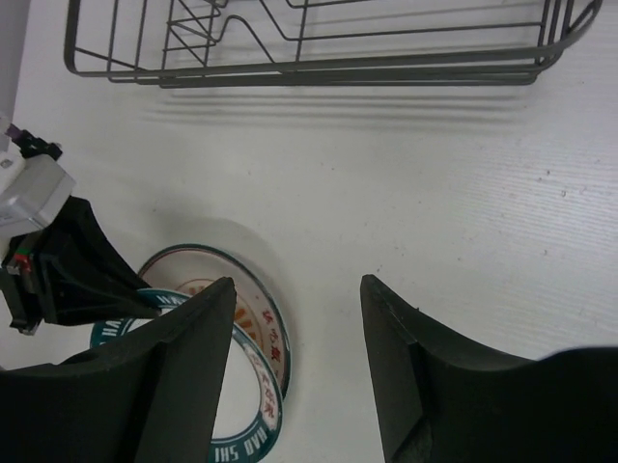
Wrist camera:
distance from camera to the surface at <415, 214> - 0.316 m.
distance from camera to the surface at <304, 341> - 0.357 m.
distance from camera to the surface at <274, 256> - 0.373 m.
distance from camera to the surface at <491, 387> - 0.044 m.
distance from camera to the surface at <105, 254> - 0.302 m.
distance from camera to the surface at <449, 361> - 0.066 m.
